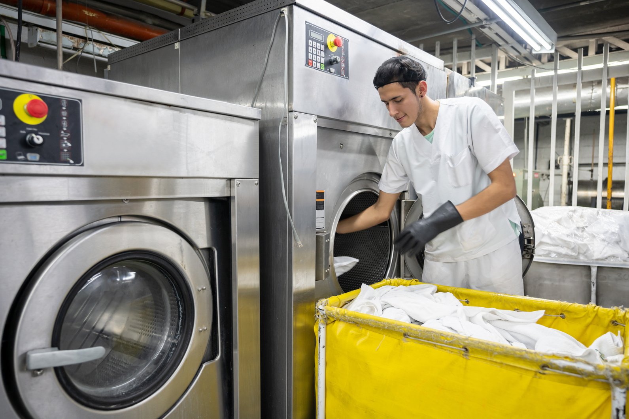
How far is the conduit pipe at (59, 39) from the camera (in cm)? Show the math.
Endpoints: (58, 0), (59, 70)
True size ≈ 33.5 cm
Apparent size = √((59 - 58)² + (70 - 0)²) = 70 px
Focal length ≈ 400 px
Distance = focal length · true size / apparent size = 400 · 33.5 / 70 = 191.4 cm
